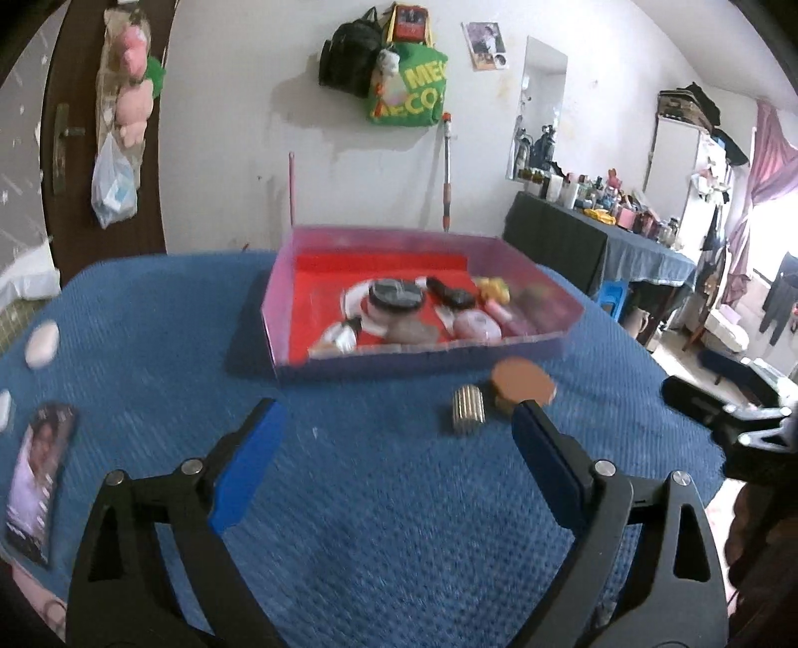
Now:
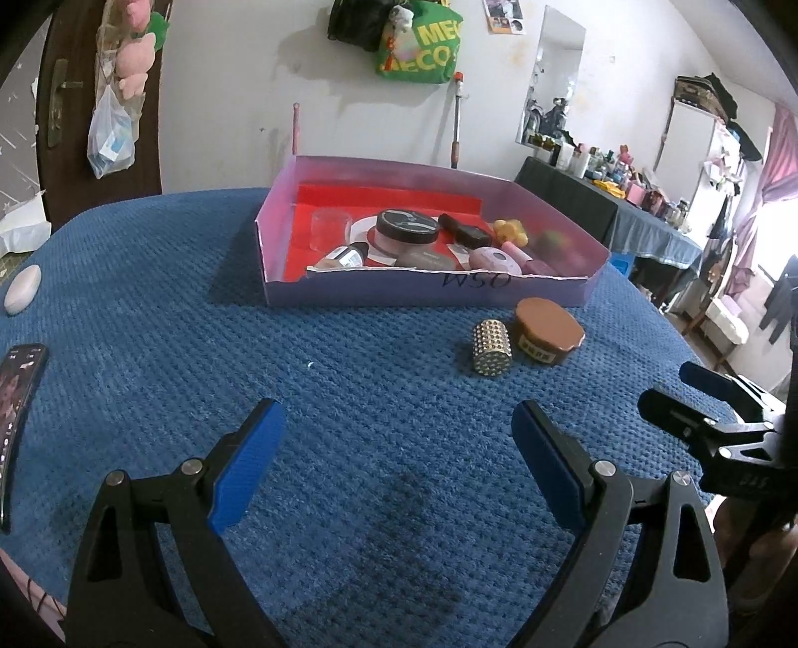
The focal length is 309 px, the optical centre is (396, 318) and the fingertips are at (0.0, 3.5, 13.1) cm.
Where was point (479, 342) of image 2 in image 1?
[457, 409]
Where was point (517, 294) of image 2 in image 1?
[496, 355]
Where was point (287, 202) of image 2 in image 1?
[287, 277]
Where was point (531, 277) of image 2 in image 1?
[507, 342]
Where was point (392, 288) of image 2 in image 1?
[382, 364]
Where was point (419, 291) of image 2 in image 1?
[407, 362]
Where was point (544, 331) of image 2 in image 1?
[516, 392]
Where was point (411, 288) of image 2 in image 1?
[400, 361]
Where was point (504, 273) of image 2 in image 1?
[481, 345]
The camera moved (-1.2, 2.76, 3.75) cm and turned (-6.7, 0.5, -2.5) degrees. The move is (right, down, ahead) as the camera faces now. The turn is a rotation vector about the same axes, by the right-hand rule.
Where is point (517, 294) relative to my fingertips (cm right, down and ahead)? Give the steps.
In image 1: (496, 355)
Lens distortion: too large to triangulate
Estimated depth ≈ 24.7 cm
Right of the camera ≈ 10.3 cm
Down from the camera ≈ -2.1 cm
From the fingertips = (right, down, depth) - fingertips = (10.3, -2.1, 24.7) - (0.0, 3.5, 13.1) = (10.3, -5.6, 11.6) cm
Would the fingertips close on that exact spot? no
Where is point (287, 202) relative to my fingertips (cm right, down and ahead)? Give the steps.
In image 1: (287, 277)
Lens distortion: too large to triangulate
Estimated depth ≈ 30.4 cm
Right of the camera ≈ -11.9 cm
Down from the camera ≈ -12.6 cm
From the fingertips = (right, down, depth) - fingertips = (-11.9, -12.6, 30.4) - (0.0, 3.5, 13.1) = (-11.9, -16.1, 17.3) cm
Would the fingertips close on that exact spot? no
